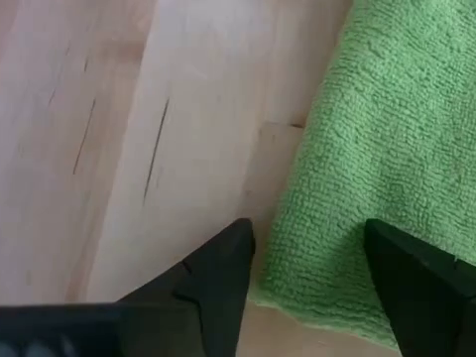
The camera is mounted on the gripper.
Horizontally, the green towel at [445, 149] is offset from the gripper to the right.
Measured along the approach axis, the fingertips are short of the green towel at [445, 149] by 1.5 cm.
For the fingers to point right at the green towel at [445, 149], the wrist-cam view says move up.
